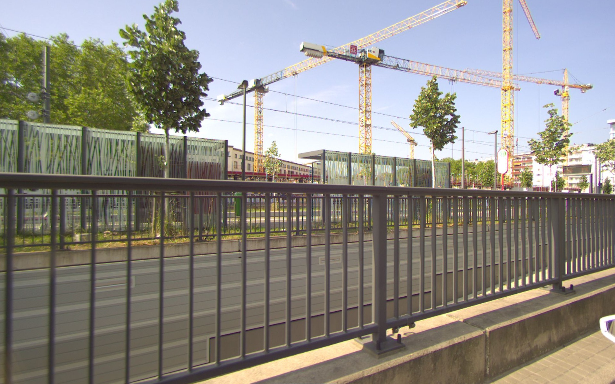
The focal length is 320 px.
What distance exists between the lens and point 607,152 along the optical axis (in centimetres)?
2276

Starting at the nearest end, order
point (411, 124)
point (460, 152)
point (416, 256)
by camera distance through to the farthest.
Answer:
point (416, 256) → point (411, 124) → point (460, 152)

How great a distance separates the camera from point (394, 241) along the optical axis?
977cm

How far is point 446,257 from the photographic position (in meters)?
11.0

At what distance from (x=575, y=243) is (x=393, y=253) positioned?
615 cm

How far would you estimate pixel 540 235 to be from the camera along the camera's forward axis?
3.10 m

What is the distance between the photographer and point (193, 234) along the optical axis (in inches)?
279

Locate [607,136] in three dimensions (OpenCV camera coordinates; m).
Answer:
(21.85, -4.05, 23.12)

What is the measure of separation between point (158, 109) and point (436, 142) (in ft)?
34.1

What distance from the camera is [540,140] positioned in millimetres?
18048

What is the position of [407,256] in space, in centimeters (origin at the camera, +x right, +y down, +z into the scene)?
(311, 191, 1006)

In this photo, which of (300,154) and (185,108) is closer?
(185,108)

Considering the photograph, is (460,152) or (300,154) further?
(460,152)

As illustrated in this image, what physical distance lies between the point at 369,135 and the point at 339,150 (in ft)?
165

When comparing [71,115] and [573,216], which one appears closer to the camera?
[573,216]

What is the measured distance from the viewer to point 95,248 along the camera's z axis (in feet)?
19.5

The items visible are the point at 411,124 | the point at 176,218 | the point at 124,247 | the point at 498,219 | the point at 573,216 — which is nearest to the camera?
the point at 498,219

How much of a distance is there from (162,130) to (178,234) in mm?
2648

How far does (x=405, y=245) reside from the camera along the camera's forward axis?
1001 cm

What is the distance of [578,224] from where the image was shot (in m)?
3.63

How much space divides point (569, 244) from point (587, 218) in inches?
25.0

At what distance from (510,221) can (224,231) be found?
19.4 ft

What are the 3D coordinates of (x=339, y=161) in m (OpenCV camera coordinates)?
(1.10, -1.20, 11.97)
